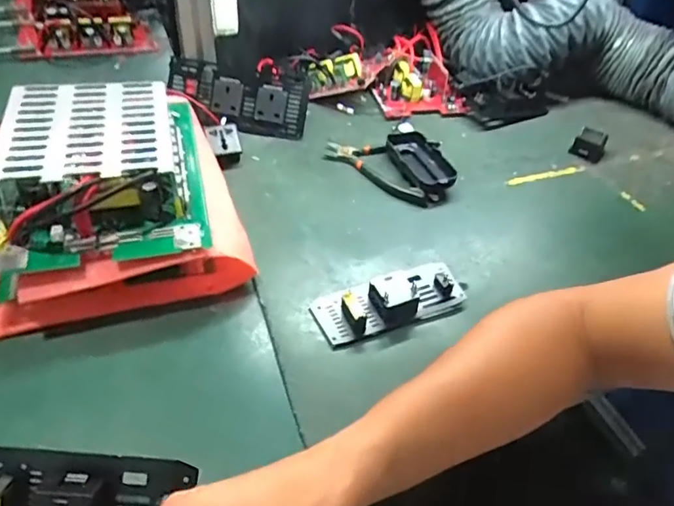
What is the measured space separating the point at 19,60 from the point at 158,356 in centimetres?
59.0

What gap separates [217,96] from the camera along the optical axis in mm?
677

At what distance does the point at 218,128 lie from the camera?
2.044 ft

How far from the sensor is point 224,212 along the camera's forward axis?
0.523 metres

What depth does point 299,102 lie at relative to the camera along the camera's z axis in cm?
66.5

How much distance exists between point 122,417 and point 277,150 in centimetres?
37.4

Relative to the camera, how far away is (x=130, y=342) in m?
0.434

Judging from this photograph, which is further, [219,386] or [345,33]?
[345,33]

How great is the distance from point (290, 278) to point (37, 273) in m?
0.210

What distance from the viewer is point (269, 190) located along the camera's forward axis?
59.8cm

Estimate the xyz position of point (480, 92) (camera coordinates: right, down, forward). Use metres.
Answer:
(0.212, -0.236, 0.750)

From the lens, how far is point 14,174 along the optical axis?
0.409 metres

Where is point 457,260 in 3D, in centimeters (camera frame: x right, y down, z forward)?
(12.7, 0.8, 53.7)

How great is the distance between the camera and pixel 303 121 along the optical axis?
26.57 inches

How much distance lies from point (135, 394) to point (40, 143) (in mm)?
225

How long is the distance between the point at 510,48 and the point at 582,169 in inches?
7.83

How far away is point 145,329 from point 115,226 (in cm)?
9.3

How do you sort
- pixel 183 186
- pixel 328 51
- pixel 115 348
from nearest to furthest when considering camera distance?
pixel 115 348, pixel 183 186, pixel 328 51

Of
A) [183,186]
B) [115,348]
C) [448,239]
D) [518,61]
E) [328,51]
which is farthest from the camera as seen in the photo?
[328,51]

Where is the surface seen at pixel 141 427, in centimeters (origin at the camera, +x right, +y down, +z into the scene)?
(-15.4, 13.8, 41.0)

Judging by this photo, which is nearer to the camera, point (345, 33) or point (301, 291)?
point (301, 291)

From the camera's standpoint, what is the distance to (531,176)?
0.653 meters
